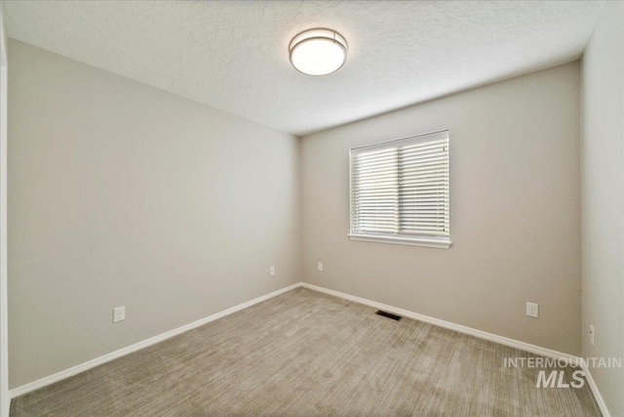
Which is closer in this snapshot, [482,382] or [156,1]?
[156,1]

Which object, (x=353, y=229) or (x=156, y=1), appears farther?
(x=353, y=229)

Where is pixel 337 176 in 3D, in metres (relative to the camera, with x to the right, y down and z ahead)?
(0.38, -0.47, 3.51)

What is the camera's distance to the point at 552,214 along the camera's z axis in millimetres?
2010

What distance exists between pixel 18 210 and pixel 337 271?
3.15 m

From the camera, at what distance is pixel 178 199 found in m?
2.51

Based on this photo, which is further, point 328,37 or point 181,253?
point 181,253

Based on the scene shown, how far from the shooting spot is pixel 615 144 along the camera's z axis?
4.42 ft

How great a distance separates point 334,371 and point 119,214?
225 cm

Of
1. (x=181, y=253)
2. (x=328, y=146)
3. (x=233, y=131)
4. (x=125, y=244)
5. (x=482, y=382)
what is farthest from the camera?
(x=328, y=146)

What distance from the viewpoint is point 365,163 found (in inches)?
129

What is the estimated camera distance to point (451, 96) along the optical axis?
252 cm

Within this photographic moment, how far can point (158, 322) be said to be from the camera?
2352 mm

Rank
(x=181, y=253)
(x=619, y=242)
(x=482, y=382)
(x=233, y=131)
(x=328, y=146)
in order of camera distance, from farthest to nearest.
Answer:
(x=328, y=146), (x=233, y=131), (x=181, y=253), (x=482, y=382), (x=619, y=242)

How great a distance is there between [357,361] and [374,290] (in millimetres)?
1206

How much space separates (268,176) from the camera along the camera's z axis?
3438mm

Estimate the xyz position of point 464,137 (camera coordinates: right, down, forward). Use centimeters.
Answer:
(155, -72, 245)

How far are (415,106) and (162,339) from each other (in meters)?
3.62

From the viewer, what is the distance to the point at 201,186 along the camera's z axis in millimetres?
2695

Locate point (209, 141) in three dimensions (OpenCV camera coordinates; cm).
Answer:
(-118, -77, 276)

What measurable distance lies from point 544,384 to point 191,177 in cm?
348

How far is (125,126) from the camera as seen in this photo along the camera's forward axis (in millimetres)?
2150

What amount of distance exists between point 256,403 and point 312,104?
2.71 metres
